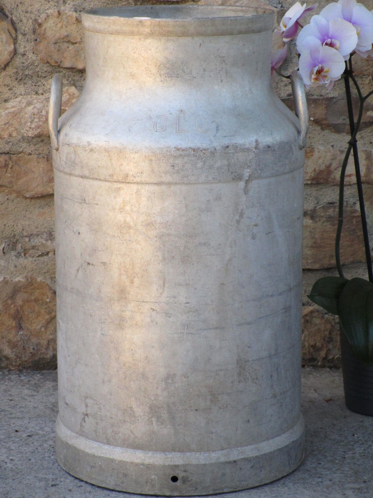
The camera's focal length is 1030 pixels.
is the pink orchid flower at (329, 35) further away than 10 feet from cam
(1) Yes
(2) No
2
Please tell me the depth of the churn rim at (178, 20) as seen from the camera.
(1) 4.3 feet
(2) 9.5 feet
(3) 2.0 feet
1
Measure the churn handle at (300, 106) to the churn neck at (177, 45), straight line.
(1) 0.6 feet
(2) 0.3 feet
1
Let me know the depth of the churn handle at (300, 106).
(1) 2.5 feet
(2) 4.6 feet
2
